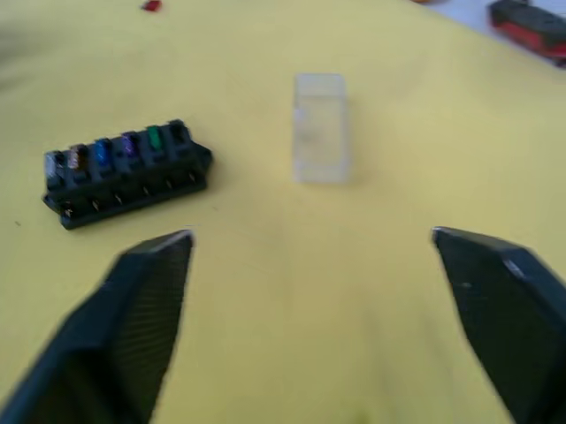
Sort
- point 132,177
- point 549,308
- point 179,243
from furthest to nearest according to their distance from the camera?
point 132,177 > point 179,243 > point 549,308

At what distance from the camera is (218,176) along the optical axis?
214 mm

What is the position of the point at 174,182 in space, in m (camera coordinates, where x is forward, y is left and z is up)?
(0.201, 0.061, 0.016)

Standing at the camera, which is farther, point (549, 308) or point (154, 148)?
point (154, 148)

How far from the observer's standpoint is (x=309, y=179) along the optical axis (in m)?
0.21

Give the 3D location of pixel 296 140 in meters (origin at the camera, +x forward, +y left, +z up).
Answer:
(0.222, -0.011, 0.044)

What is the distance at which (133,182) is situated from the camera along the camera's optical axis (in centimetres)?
19.1

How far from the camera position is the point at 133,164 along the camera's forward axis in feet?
0.61

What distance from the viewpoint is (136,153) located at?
190 mm

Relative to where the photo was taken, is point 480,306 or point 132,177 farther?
point 132,177

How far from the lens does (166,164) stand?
19.0 centimetres

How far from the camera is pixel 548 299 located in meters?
0.06

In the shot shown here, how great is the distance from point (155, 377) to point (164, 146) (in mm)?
147

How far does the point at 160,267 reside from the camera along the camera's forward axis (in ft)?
0.25

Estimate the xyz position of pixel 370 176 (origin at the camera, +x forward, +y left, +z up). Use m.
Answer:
(0.205, -0.054, 0.020)

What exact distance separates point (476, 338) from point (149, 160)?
0.563 feet

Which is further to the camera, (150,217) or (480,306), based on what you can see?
(150,217)

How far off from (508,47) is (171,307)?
35.1cm

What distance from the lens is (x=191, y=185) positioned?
0.670 ft

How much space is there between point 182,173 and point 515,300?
0.563 feet

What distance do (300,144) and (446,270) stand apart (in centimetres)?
14.1

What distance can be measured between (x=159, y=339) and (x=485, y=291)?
0.07 metres

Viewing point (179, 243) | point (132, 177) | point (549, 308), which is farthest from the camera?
point (132, 177)
